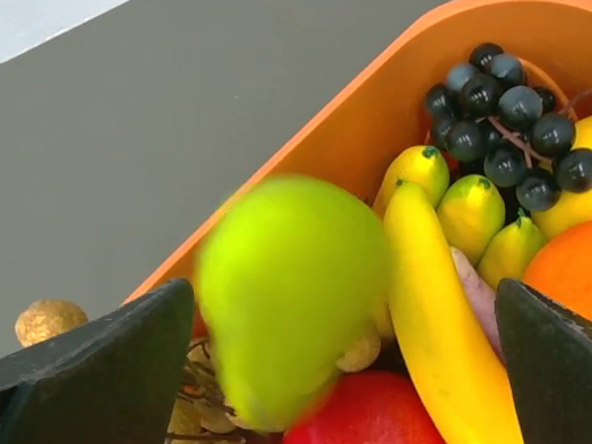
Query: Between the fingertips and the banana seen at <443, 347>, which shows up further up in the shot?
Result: The fingertips are further up in the shot.
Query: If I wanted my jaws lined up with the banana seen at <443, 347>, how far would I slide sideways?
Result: It comes to 3.7 cm right.
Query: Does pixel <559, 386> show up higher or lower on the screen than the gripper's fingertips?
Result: Pixel <559, 386> is lower in the shot.
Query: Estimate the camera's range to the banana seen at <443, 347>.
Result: 20.0 cm.
